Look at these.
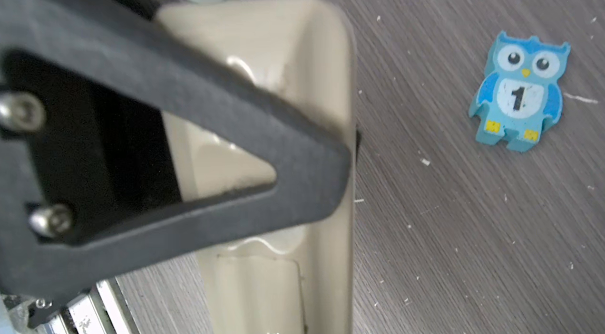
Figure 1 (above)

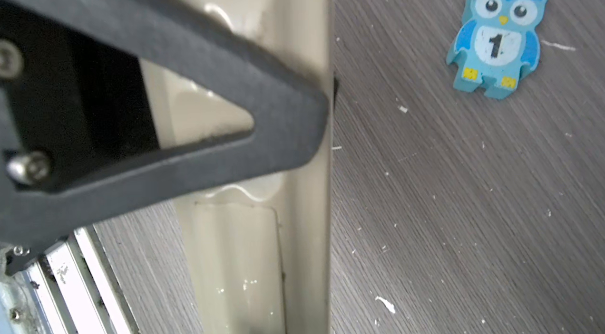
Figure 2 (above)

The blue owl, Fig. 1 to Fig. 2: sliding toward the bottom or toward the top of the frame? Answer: Toward the top.
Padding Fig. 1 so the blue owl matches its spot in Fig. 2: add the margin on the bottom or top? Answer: Bottom.
